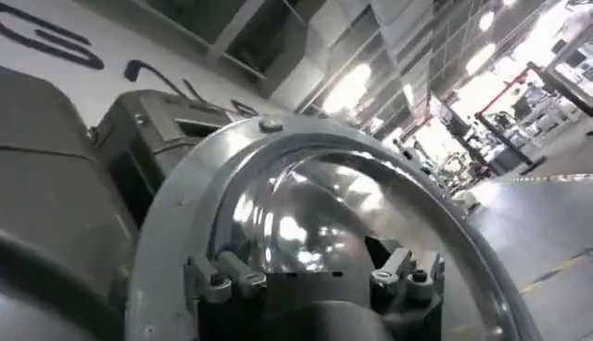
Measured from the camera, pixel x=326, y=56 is 610.6 centimetres away.
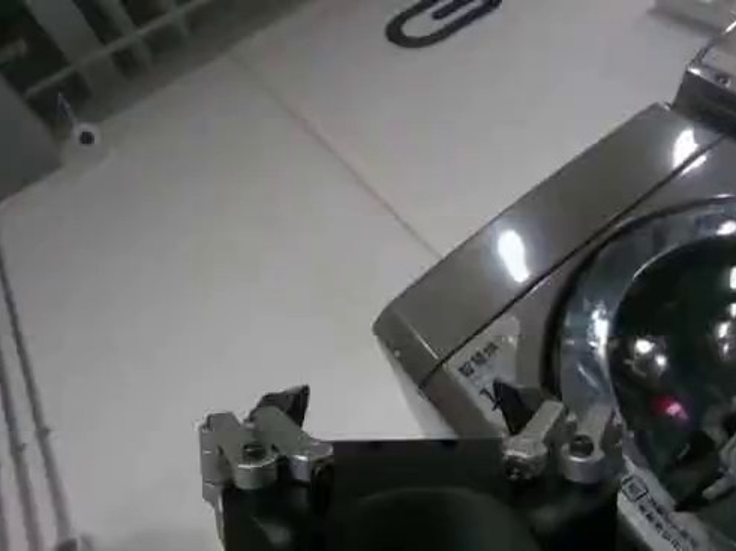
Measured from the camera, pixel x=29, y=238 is 226.8 centimetres away.
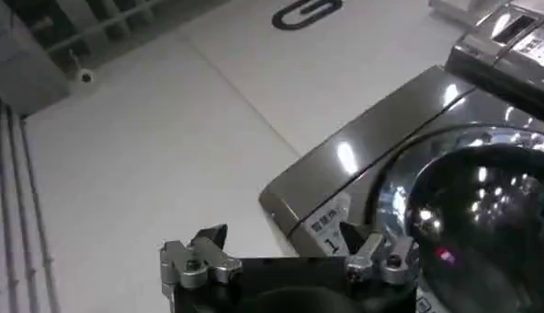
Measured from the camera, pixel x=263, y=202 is 75.3 centimetres away.
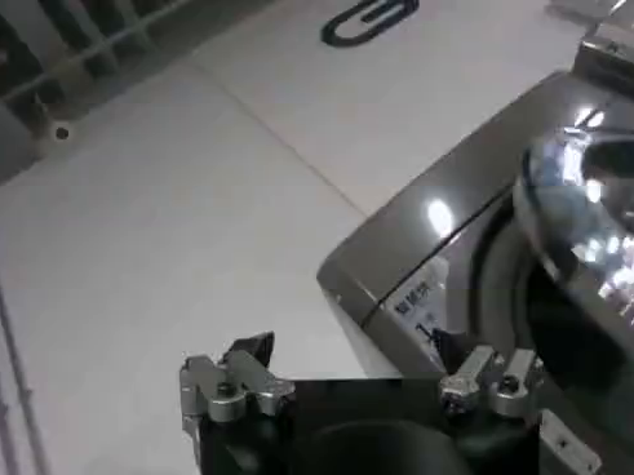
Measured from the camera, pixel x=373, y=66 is 219.9 centimetres away.
